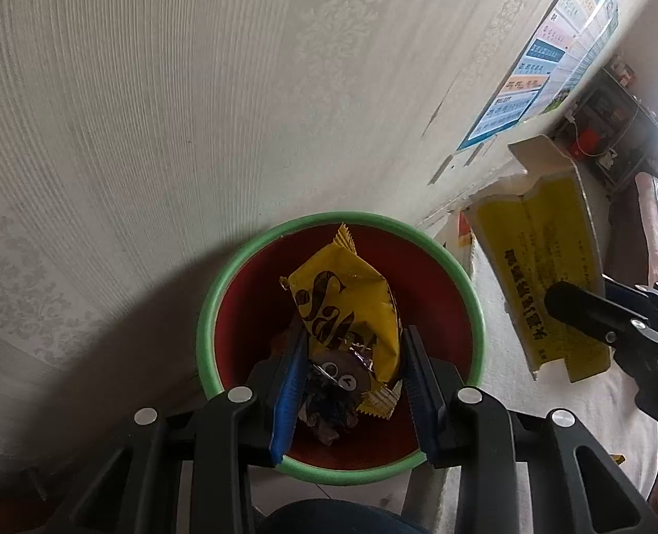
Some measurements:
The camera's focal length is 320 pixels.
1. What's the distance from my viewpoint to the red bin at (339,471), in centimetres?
approx. 19.8 cm
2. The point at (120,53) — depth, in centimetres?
approx. 9.5 cm
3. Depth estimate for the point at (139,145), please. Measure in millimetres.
approx. 147 mm
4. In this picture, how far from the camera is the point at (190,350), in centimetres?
approx. 44.1 cm
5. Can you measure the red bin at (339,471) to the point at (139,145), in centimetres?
approx. 24.7 cm
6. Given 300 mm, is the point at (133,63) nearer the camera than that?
yes
